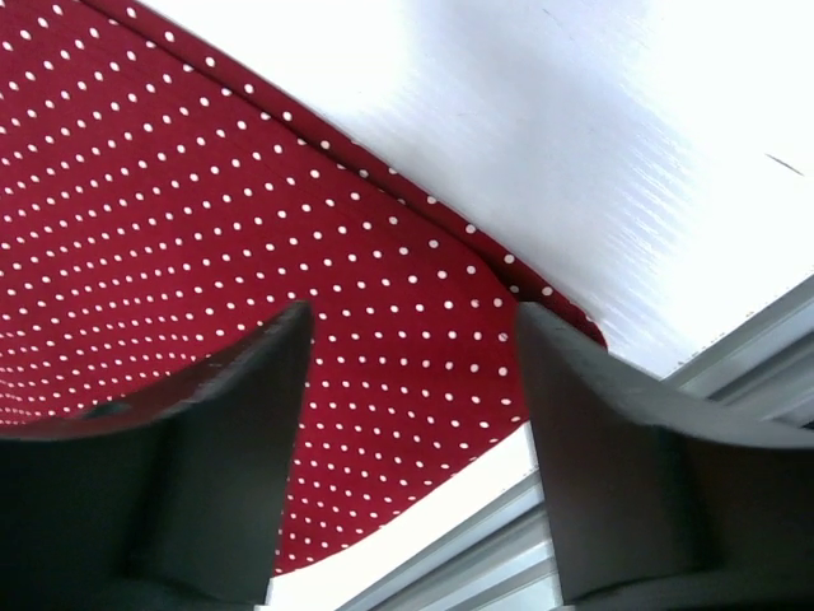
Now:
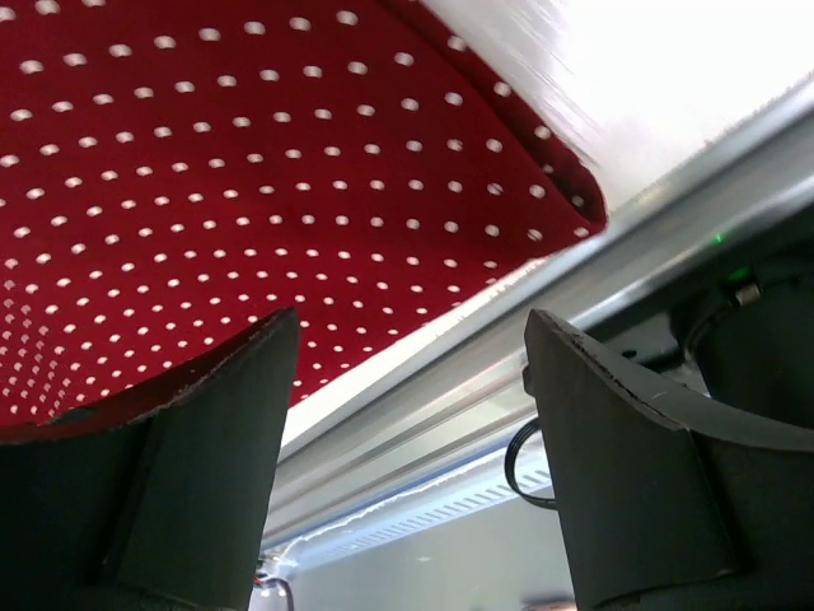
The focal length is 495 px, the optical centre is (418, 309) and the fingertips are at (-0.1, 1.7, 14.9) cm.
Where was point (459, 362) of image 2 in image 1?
[517, 535]
